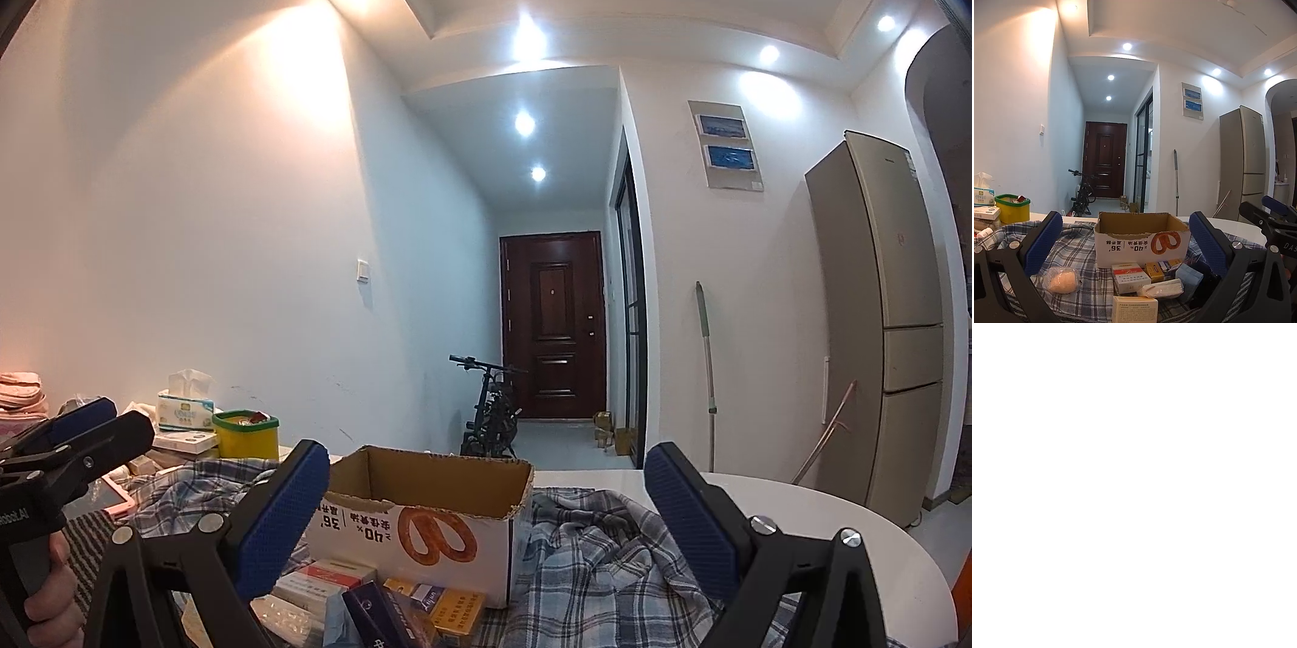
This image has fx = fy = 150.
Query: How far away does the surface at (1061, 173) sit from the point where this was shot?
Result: 205.2 cm
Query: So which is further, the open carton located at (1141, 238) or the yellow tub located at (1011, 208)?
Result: the yellow tub
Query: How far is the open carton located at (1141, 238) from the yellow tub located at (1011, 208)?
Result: 41.9 cm
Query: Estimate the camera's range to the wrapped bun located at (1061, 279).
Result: 16.7 cm
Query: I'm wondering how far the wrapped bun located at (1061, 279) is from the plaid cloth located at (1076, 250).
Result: 17.0 cm
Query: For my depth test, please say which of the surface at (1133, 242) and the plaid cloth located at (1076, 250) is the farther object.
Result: the plaid cloth located at (1076, 250)
